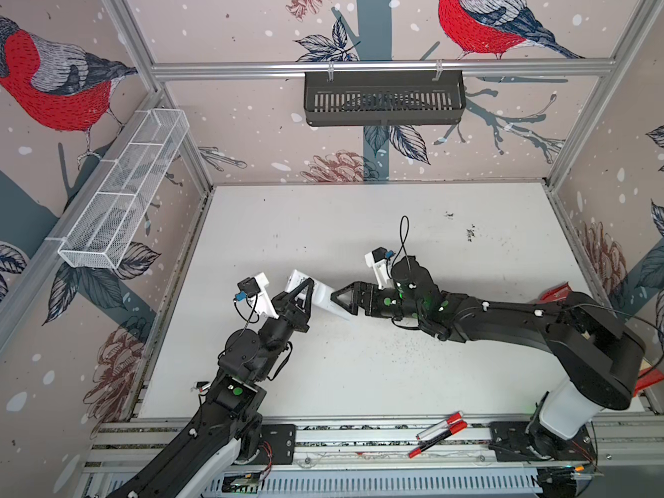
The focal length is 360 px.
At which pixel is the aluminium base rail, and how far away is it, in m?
(397, 459), 0.735 m
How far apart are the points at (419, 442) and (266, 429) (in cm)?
32.1
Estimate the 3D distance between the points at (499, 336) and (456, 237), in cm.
54.4
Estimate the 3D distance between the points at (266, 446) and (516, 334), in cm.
55.3
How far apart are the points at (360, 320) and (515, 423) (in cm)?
40.1
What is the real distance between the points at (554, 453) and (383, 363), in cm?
36.9
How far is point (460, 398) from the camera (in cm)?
81.0
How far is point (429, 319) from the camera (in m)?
0.669
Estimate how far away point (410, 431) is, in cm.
77.4
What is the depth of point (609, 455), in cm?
72.8
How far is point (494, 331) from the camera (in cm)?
57.7
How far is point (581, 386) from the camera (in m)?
0.481
